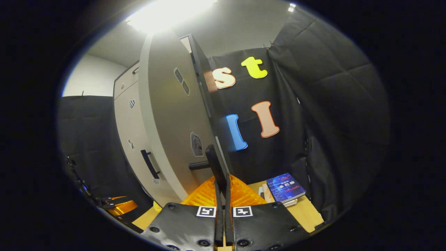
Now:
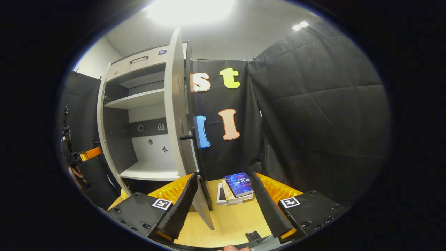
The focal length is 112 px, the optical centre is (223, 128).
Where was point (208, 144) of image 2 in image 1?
[245, 145]
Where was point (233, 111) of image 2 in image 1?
[267, 103]
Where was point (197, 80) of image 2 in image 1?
[218, 76]
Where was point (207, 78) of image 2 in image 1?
[229, 73]
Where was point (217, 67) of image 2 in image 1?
[237, 59]
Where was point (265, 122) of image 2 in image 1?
[306, 110]
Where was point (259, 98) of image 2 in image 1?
[292, 85]
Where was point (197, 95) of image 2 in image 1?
[223, 92]
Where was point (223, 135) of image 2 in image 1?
[261, 132]
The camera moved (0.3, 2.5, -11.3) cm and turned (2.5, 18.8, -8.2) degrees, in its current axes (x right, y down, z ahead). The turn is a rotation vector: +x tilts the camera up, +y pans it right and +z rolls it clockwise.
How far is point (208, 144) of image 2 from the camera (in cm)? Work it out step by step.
In image 1: (245, 145)
Lens distortion: small
Corrected for the turn = (245, 145) rotated by (-2.5, -18.8, 8.2) degrees = (205, 150)
Shift in y = 150 − 144 = 6 px, too small to triangulate
Depth ≈ 96.4 cm
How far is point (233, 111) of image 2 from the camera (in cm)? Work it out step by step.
In image 1: (267, 103)
Lens distortion: too large to triangulate
Depth ≈ 104.9 cm
